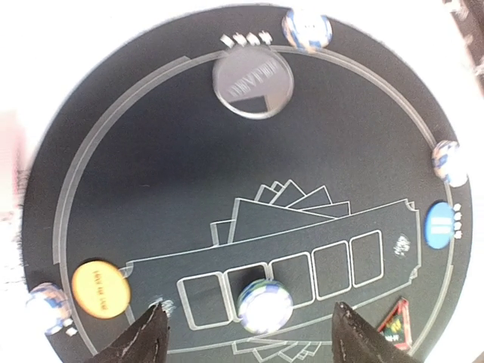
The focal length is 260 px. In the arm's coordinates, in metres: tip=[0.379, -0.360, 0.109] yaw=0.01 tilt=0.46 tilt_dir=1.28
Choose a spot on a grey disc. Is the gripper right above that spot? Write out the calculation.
Grey disc: pixel (252, 77)
Going straight down, the gripper lands at: (231, 258)
Error right in the picture ~ 0.018 m
Error up in the picture ~ 0.137 m
Picture right, in the arm's axes = (cos(yaw), sin(yaw)) = (cos(0.01), sin(0.01)) = (1.000, 0.010)
Picture up, in the arm's axes = (-sin(yaw), cos(yaw)) = (-0.010, 1.000)
Move = error right * picture right + error up * picture up = 0.018 * (1.000, 0.010) + 0.137 * (-0.010, 1.000) = (0.017, 0.137) m
Goal = tip + move = (0.379, -0.360) + (0.017, 0.137) = (0.396, -0.223) m
Length of the move = sqrt(0.017**2 + 0.137**2) = 0.138 m
Lined up (within 0.02 m)? 0.138 >= 0.02, so no
